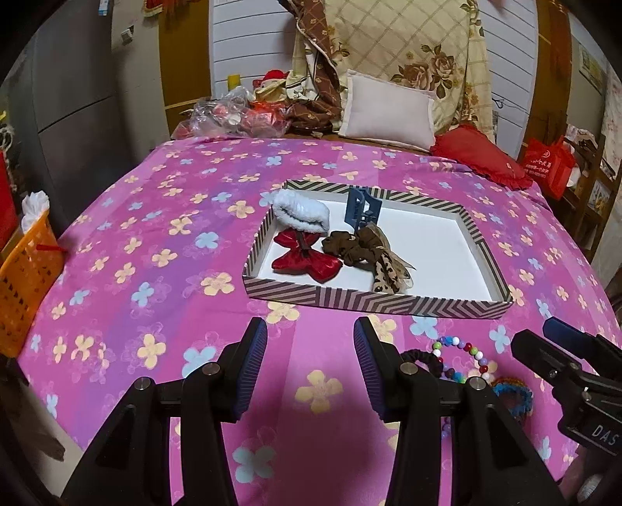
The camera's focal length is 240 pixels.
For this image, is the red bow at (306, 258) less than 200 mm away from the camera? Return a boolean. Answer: False
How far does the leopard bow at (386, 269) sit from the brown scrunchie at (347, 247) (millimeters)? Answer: 61 mm.
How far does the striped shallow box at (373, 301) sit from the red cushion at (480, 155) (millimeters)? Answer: 789 mm.
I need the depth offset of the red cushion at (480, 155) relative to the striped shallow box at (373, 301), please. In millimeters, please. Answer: 395 mm.
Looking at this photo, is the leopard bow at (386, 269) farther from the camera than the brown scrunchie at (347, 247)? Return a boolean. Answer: False
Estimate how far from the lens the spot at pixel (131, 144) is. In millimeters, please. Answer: 1156 mm.
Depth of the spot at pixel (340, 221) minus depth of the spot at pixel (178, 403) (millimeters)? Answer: 308 mm.
